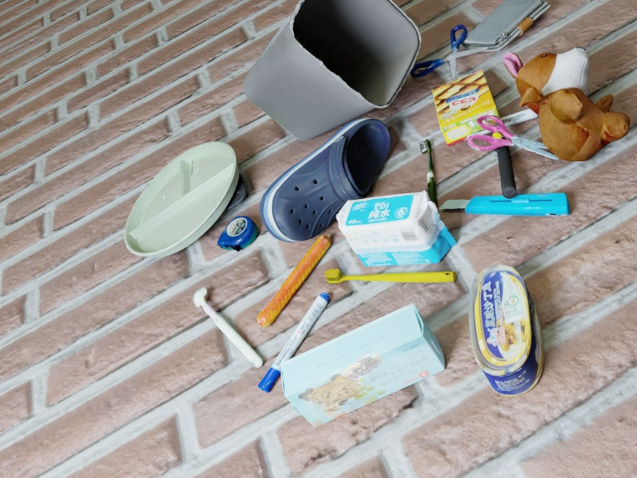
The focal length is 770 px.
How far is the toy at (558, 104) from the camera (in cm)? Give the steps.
Edge pixels: (509, 52), (579, 160)
Actual size across the view ≈ 17.6 cm
Size in the image = √((579 - 509)² + (160 - 52)²) = 129 px
Distance from the camera = focal length · actual size / size in the image = 770 · 17.6 / 129 = 105.1 cm
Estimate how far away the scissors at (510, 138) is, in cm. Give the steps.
Edge pixels: (469, 145), (556, 155)
Actual size across the view ≈ 12.2 cm
Size in the image = √((556 - 469)² + (155 - 145)²) = 88 px
Distance from the camera = focal length · actual size / size in the image = 770 · 12.2 / 88 = 106.8 cm
